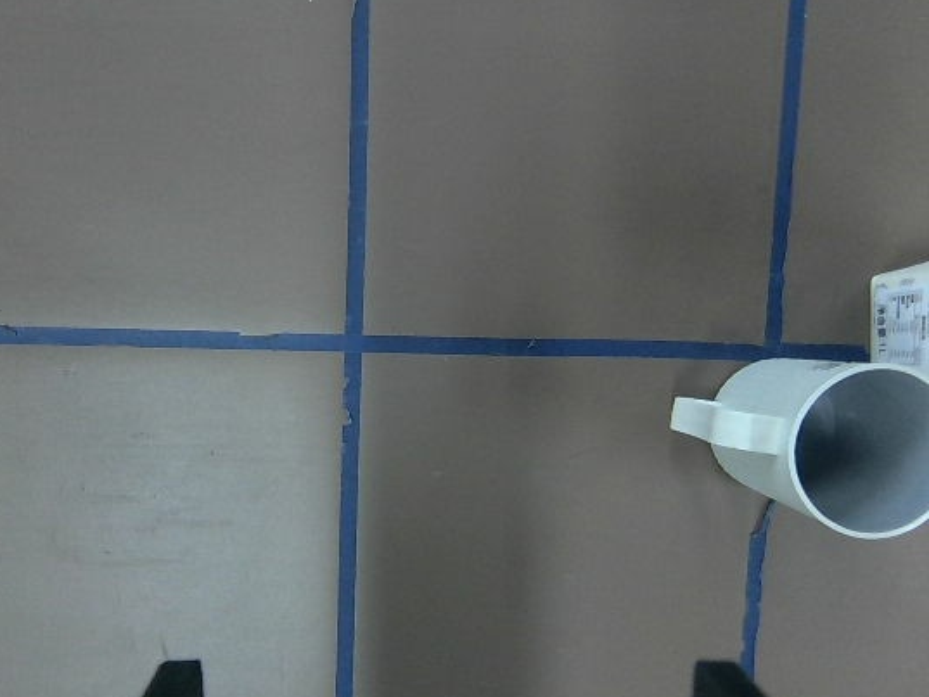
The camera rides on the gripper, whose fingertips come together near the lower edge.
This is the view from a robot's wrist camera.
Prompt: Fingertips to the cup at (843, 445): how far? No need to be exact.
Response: 376 millimetres

